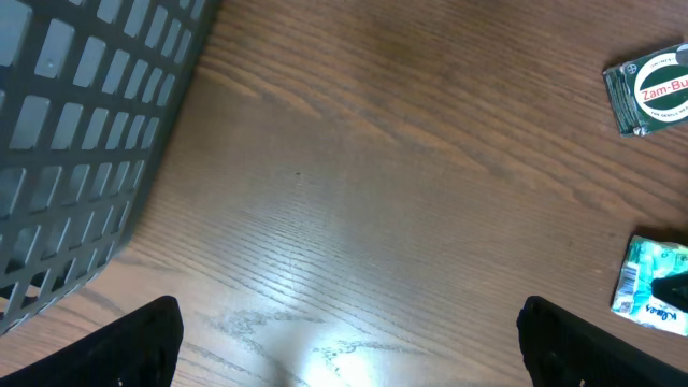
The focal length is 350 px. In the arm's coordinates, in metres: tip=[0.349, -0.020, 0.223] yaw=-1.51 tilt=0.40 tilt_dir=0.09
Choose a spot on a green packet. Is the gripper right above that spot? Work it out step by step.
Green packet: pixel (646, 82)
Spot straight below the gripper: (348, 216)
Gap right in the picture ≈ 0.245 m
Gap up in the picture ≈ 0.119 m
Picture right, in the arm's axes = (cos(yaw), sin(yaw)) = (cos(-1.51), sin(-1.51)) = (0.061, -0.998)
Picture up, in the arm's axes = (-sin(yaw), cos(yaw)) = (0.998, 0.061)
Move = gap right × picture right + gap up × picture up = 0.245 × (0.061, -0.998) + 0.119 × (0.998, 0.061) = (0.134, -0.237) m
New position = tip + move = (0.349, -0.020) + (0.134, -0.237) = (0.483, -0.257) m
Length of the move = √(0.134² + (-0.237)²) = 0.272 m
Lined up (within 0.02 m)? 0.272 ≥ 0.02, so no
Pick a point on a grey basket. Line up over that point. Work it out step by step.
Grey basket: pixel (99, 55)
Spot straight below the gripper: (348, 216)
Gap right in the picture ≈ -0.131 m
Gap up in the picture ≈ 0.100 m
Picture right, in the arm's axes = (cos(yaw), sin(yaw)) = (cos(-1.51), sin(-1.51)) = (0.061, -0.998)
Picture up, in the arm's axes = (-sin(yaw), cos(yaw)) = (0.998, 0.061)
Move = gap right × picture right + gap up × picture up = -0.131 × (0.061, -0.998) + 0.100 × (0.998, 0.061) = (0.092, 0.137) m
New position = tip + move = (0.349, -0.020) + (0.092, 0.137) = (0.441, 0.117) m
Length of the move = √(0.092² + 0.137²) = 0.165 m
Lined up to begin with (within 0.02 m)? 0.165 ≥ 0.02, so no
